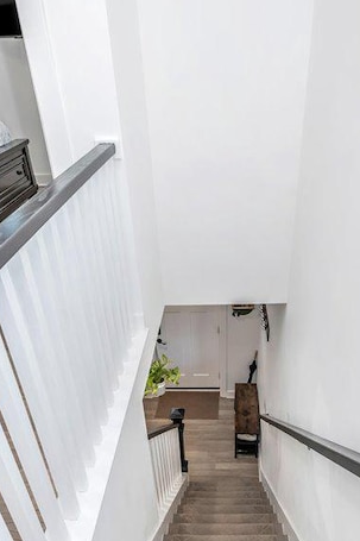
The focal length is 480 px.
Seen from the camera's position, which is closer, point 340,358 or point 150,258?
point 340,358

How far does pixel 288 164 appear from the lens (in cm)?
311

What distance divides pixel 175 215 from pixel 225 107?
71 cm

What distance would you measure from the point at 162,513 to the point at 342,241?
225 centimetres

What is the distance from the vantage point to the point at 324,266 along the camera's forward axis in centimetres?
228

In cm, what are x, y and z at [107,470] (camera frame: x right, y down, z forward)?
(-26, 71, 160)

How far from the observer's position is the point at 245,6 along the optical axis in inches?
109

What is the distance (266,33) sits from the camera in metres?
2.81

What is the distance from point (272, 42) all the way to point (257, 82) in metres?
0.20

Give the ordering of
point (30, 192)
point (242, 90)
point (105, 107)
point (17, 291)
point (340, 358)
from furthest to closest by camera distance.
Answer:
point (30, 192), point (242, 90), point (105, 107), point (340, 358), point (17, 291)

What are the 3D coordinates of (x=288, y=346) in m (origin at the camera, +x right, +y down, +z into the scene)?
(0.84, 0.60, 3.59)

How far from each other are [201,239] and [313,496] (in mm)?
1844

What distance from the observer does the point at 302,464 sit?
269 cm

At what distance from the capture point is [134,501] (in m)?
2.17

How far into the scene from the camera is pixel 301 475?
2.71 metres

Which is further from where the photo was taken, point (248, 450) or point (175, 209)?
point (248, 450)

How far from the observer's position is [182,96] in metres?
2.97

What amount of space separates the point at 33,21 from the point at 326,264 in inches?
61.0

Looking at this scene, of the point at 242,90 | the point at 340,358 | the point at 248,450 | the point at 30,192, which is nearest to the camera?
the point at 340,358

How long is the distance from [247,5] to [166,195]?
107 cm

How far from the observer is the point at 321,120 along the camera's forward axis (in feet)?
8.02

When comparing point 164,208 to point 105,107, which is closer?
point 105,107

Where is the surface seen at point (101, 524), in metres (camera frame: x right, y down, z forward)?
(-0.28, 0.89, 1.54)
